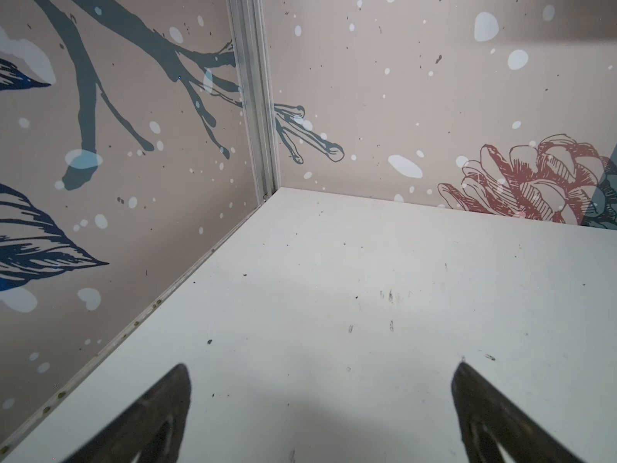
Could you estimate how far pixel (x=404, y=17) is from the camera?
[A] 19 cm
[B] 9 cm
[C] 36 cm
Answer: [C] 36 cm
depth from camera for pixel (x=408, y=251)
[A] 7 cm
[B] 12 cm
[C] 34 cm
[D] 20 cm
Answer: [C] 34 cm
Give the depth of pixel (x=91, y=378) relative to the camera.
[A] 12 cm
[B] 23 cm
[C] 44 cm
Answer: [B] 23 cm
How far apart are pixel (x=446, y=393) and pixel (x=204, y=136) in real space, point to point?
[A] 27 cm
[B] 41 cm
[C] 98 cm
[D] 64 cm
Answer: [B] 41 cm
